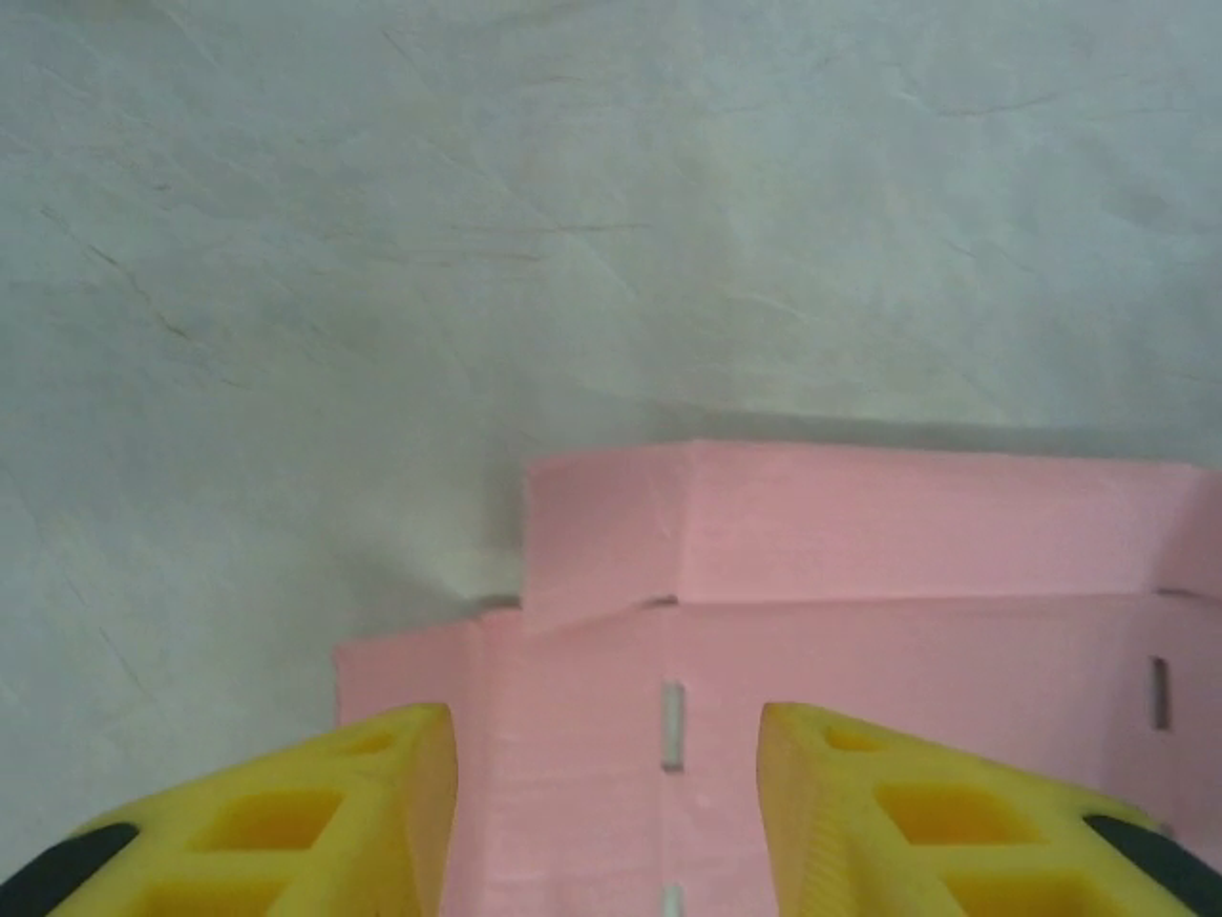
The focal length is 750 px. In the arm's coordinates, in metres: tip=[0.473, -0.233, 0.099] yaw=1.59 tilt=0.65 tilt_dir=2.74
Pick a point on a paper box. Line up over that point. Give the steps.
Paper box: pixel (860, 575)
Spot straight below the gripper: (502, 667)
Offset right in the image ≈ 0.090 m
Offset up in the image ≈ 0.018 m
Image right, in the arm's axes = (cos(yaw), sin(yaw)) = (cos(1.59), sin(1.59)) = (-0.019, 1.000)
Image up, in the arm's axes = (-sin(yaw), cos(yaw)) = (-1.000, -0.019)
Move = offset right × image right + offset up × image up = 0.090 × (-0.019, 1.000) + 0.018 × (-1.000, -0.019) = (-0.020, 0.090) m
Target = tip + move = (0.473, -0.233) + (-0.020, 0.090) = (0.453, -0.143) m
Distance to move = √((-0.020)² + 0.090²) = 0.092 m
Lined up before moving (within 0.02 m)? 0.092 ≥ 0.02, so no
